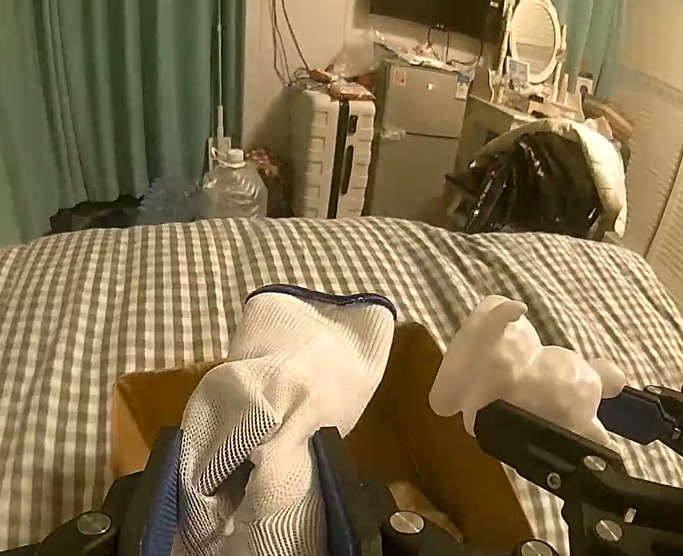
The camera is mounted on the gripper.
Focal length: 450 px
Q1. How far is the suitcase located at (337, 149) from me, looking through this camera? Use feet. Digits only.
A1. 5.8

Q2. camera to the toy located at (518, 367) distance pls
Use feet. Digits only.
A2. 0.5

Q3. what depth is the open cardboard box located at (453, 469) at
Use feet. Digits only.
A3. 0.9

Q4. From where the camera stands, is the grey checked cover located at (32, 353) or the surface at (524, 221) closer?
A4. grey checked cover located at (32, 353)

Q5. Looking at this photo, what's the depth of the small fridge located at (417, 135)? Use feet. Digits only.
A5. 6.1

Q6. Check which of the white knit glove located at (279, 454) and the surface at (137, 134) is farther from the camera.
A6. surface at (137, 134)

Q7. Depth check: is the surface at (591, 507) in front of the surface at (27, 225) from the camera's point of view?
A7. yes

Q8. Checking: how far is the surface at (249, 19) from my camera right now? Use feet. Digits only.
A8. 5.8

